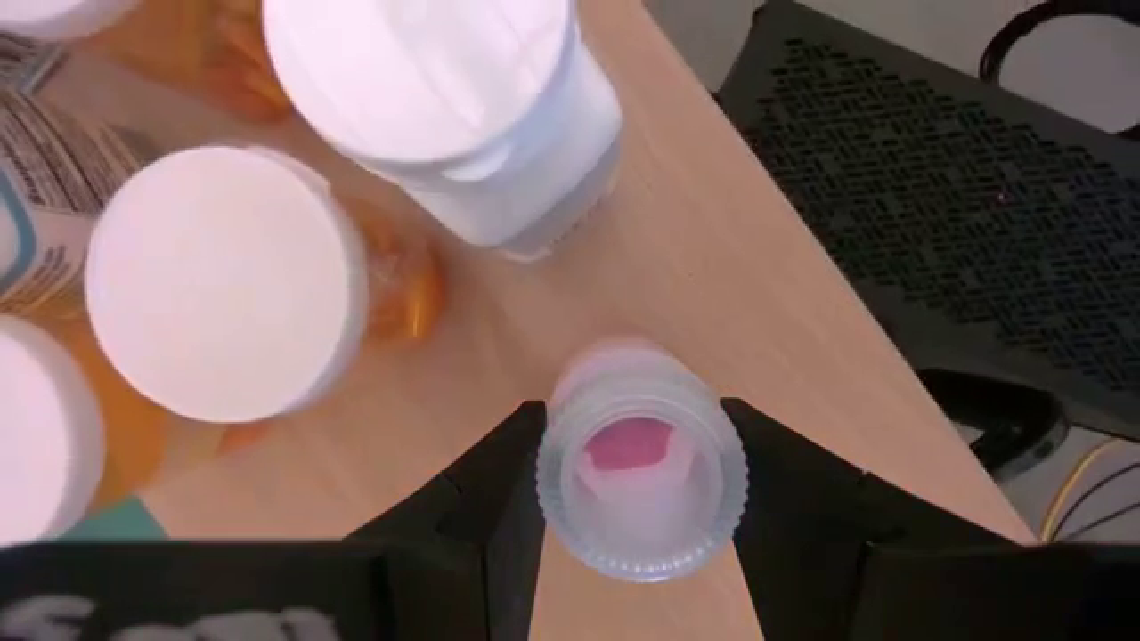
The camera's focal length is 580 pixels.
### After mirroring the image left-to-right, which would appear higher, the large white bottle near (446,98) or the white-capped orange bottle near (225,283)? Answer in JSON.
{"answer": "the large white bottle"}

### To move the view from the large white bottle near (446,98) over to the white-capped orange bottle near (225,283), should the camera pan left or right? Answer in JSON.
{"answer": "left"}

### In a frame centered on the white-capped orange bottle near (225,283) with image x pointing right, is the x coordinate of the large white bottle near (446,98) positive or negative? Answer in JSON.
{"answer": "positive"}

